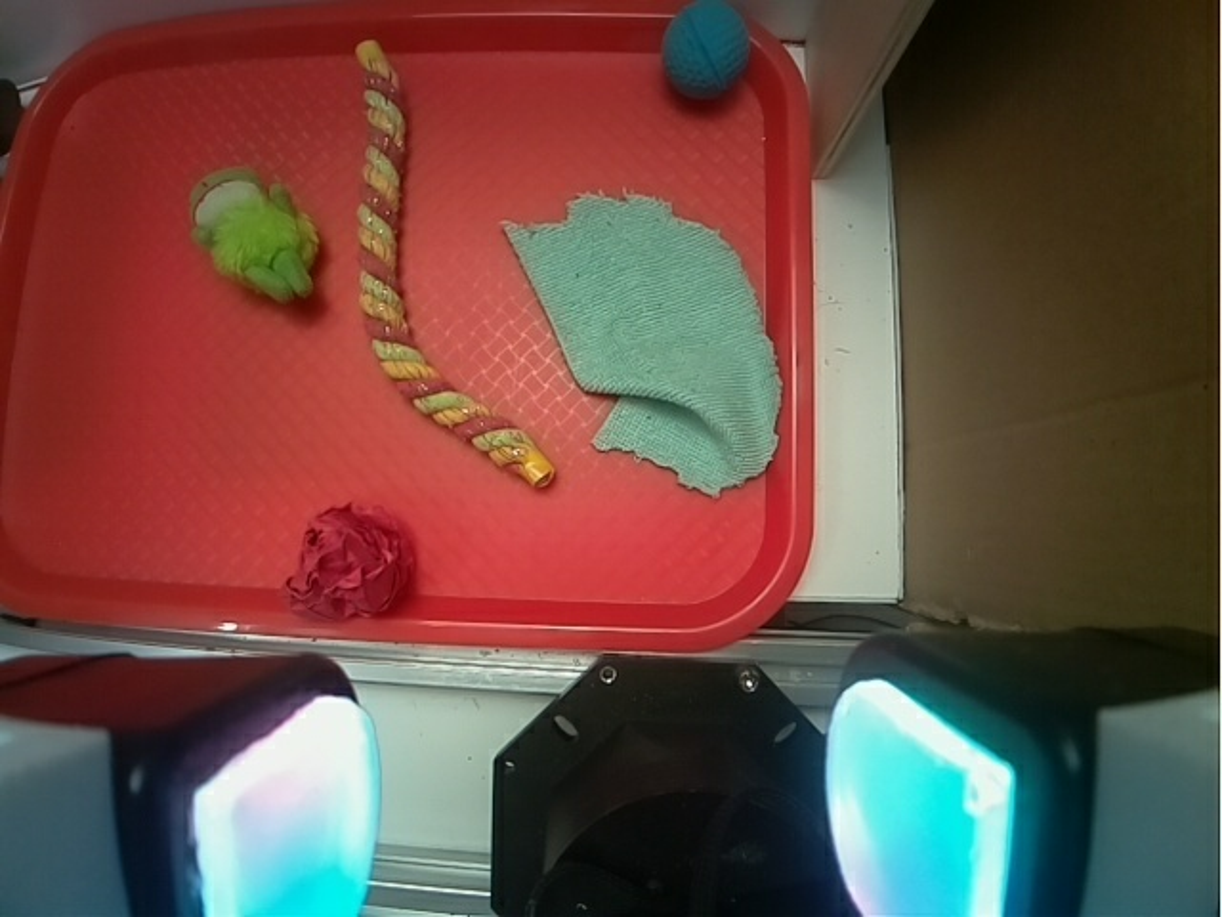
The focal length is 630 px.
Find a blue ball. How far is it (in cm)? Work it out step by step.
Pixel: (705, 46)
Edge pixels: (663, 50), (749, 50)
Size in the image = 749 - 663 = 86 px
Actual size ≈ 4.0 cm
Depth = focal length × actual size / size in the image = 630 × 4.0 / 86 = 29.3 cm
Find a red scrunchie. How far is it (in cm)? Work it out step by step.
Pixel: (350, 564)
Edge pixels: (338, 620), (366, 509)
Size in the image = √((366 - 338)² + (620 - 509)²) = 114 px
Actual size ≈ 4.8 cm
Depth = focal length × actual size / size in the image = 630 × 4.8 / 114 = 26.5 cm
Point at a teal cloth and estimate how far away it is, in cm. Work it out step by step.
Pixel: (669, 337)
Edge pixels: (604, 197), (725, 490)
Size in the image = √((725 - 604)² + (490 - 197)²) = 317 px
Actual size ≈ 14.8 cm
Depth = focal length × actual size / size in the image = 630 × 14.8 / 317 = 29.4 cm
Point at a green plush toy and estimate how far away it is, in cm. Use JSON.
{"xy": [256, 234], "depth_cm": 26.7}
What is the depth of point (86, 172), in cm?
30.3
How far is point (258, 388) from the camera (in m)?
0.291
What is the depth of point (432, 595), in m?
0.283
